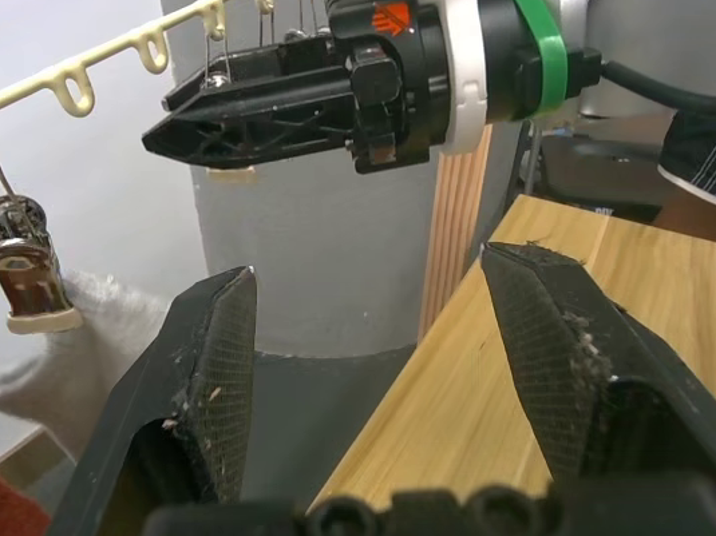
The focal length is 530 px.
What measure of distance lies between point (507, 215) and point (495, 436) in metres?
0.297

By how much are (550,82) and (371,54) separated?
0.200 ft

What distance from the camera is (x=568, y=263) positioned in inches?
3.43

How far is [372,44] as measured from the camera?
0.542ft

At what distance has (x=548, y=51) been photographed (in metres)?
0.170

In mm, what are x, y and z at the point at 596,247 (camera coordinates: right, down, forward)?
(238, -21, 538)

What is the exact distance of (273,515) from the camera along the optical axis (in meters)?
0.057

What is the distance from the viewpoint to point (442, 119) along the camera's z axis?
17.8cm

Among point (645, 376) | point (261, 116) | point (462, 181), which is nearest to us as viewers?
point (645, 376)

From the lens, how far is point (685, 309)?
1.529 ft

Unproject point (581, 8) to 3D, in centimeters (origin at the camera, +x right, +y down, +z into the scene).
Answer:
(7.4, -8.6, 17.3)

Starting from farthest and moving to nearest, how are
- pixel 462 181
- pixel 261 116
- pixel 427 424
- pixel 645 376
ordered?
pixel 462 181 > pixel 427 424 > pixel 261 116 > pixel 645 376

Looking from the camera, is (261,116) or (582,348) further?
(261,116)

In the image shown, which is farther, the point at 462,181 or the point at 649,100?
the point at 462,181

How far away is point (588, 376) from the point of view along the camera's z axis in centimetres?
6.7

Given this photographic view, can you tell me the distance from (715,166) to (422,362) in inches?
20.58

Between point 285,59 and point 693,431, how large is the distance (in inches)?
6.47

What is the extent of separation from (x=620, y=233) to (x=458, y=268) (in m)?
0.183

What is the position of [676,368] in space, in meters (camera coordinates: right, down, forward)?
(0.040, 0.012, 0.068)

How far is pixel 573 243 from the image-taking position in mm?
542

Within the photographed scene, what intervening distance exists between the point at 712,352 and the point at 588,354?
437 millimetres

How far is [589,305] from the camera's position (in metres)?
0.077

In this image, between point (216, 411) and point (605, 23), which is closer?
point (216, 411)
